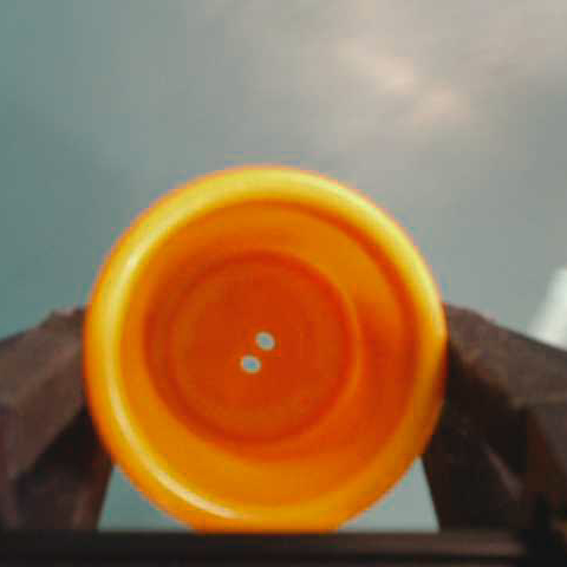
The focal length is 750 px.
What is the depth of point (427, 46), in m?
0.302
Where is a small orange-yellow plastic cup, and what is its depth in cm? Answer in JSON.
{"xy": [315, 380], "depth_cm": 15.5}
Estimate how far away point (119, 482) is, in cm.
25.6
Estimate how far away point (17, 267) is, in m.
0.267
